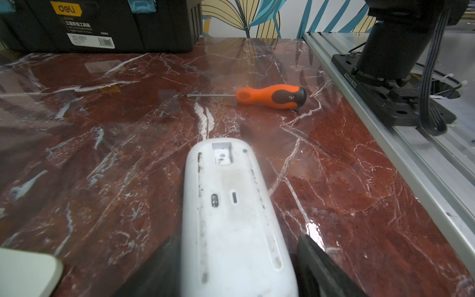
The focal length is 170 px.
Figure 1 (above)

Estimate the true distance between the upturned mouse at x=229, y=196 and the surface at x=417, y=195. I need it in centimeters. Straight line: 14.6 cm.
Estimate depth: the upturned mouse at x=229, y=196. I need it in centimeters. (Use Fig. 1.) Approximately 9.8 cm.
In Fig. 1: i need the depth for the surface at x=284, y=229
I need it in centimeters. About 11.1 cm.
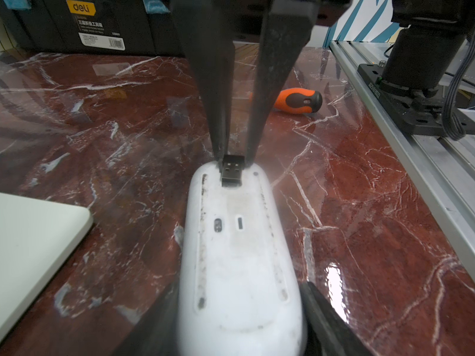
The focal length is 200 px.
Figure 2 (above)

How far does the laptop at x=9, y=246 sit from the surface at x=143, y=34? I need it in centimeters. I get 39.9 cm.
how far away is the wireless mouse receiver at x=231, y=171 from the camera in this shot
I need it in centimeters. Approximately 12.6 cm.
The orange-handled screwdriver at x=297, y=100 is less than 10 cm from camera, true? no
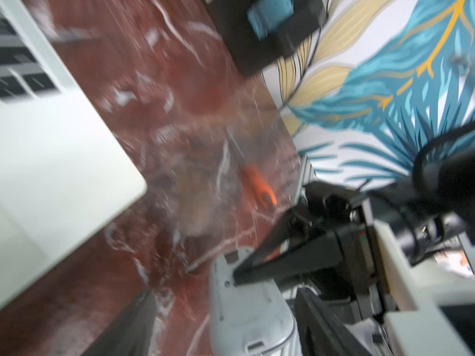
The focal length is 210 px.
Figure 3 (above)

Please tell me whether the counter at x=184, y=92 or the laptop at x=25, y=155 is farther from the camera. The farther one is the counter.
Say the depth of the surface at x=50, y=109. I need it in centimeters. About 14.0 cm from the camera.
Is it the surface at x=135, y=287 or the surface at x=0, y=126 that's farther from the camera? My answer is the surface at x=135, y=287.
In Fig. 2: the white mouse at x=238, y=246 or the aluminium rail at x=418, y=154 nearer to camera The white mouse is closest.
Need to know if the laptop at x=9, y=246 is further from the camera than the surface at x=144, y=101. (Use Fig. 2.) no
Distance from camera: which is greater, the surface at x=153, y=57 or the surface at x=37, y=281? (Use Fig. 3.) The farther one is the surface at x=153, y=57.
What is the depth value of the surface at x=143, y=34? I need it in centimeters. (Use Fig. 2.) About 37.9 cm.
